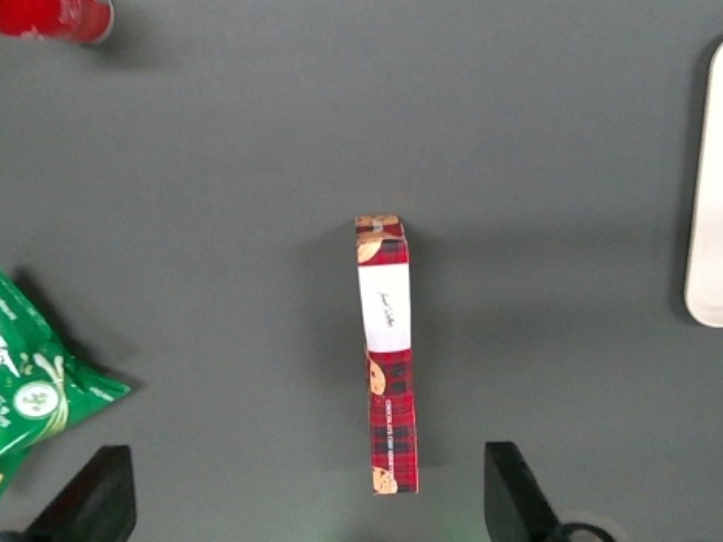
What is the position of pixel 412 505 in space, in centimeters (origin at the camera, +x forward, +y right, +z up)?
(64.9, 5.4, -24.9)

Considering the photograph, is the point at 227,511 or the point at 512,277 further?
the point at 227,511

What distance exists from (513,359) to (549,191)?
166mm

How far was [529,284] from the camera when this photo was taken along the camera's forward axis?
56.6 centimetres

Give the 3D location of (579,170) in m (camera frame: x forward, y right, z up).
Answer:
(0.531, 0.191, 0.089)

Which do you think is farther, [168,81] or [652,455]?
[652,455]

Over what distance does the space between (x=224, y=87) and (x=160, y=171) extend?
0.315 feet

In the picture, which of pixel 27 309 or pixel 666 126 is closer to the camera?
pixel 666 126

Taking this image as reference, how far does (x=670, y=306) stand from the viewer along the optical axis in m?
0.57

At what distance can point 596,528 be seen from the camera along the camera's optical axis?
4.20 inches

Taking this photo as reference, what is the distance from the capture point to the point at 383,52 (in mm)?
500

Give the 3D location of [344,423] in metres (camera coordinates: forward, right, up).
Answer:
(0.617, -0.018, -0.154)

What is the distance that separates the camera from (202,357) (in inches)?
23.44

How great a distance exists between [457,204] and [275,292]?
18.8 cm

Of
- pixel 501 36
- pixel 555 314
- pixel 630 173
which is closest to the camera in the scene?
pixel 501 36

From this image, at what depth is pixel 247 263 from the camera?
0.56 meters

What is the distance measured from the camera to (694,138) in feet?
1.71

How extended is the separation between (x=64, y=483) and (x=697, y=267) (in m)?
0.67

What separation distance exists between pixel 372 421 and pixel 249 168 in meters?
0.25

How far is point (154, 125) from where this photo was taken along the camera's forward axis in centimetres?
52.2

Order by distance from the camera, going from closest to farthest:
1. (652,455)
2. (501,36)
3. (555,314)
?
(501,36)
(555,314)
(652,455)

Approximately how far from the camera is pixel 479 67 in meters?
0.50

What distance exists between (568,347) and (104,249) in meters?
0.45
